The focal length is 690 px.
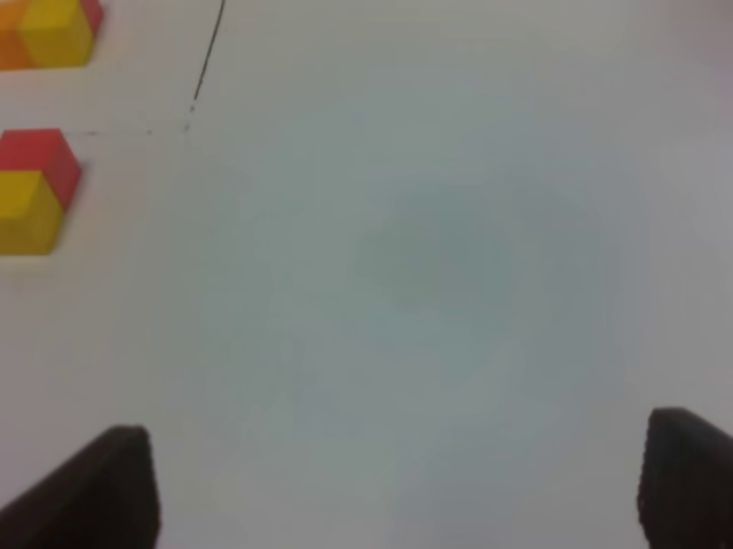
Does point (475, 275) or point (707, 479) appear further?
point (475, 275)

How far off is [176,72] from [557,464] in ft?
1.440

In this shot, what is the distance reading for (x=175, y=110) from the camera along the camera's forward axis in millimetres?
556

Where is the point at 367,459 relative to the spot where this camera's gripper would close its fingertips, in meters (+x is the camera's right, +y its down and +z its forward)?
(-0.003, 0.065, 0.246)

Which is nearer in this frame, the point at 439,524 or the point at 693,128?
the point at 439,524

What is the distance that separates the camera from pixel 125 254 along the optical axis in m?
0.464

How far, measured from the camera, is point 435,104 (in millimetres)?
545

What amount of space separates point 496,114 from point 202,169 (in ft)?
0.746

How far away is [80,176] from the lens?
1.681 feet

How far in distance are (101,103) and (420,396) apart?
0.369 m

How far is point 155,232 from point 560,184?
0.928 ft

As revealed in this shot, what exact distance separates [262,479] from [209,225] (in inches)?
7.48

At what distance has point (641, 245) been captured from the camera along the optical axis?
1.464ft

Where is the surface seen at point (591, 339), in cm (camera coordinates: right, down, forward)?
(13.3, 3.5, 40.4)

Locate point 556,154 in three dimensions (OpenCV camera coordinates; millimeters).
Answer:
(139, -90, 503)

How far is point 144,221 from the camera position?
18.99 inches

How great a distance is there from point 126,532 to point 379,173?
0.413 metres

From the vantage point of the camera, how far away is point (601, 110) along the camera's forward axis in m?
0.531

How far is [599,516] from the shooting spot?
0.341 m

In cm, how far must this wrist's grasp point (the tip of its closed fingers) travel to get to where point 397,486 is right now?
24.8

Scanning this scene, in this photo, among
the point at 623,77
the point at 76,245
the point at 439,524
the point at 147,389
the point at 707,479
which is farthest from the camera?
the point at 623,77

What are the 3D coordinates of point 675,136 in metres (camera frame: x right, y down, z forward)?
(0.227, -0.104, 0.508)

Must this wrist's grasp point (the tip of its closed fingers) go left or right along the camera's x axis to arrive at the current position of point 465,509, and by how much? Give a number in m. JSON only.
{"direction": "right", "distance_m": 0.046}

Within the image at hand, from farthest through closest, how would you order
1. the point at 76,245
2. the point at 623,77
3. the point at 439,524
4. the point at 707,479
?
the point at 623,77
the point at 76,245
the point at 439,524
the point at 707,479

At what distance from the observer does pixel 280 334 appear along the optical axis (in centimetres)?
41.8

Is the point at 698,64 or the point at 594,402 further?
the point at 698,64

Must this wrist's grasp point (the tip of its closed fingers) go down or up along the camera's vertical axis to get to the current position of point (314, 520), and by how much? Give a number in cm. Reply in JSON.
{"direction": "down", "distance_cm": 9.0}
